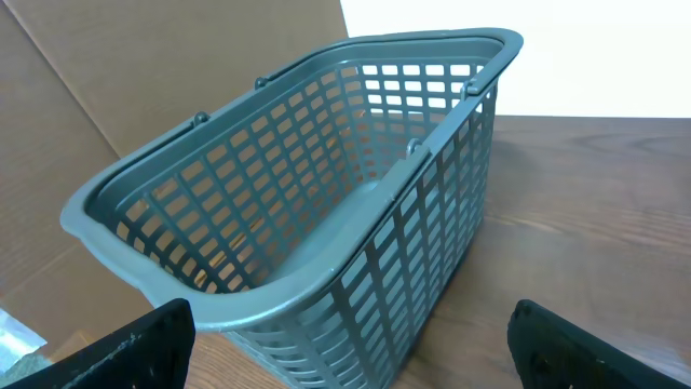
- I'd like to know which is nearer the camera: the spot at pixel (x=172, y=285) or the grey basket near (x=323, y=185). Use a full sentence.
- For the spot at pixel (x=172, y=285) versus the grey basket near (x=323, y=185), closer to the camera is the spot at pixel (x=172, y=285).
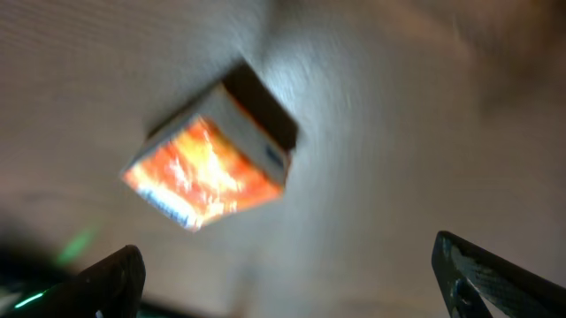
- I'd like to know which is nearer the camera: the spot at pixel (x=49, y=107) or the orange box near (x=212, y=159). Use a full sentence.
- For the spot at pixel (x=49, y=107) versus the orange box near (x=212, y=159), closer to the camera is the orange box near (x=212, y=159).
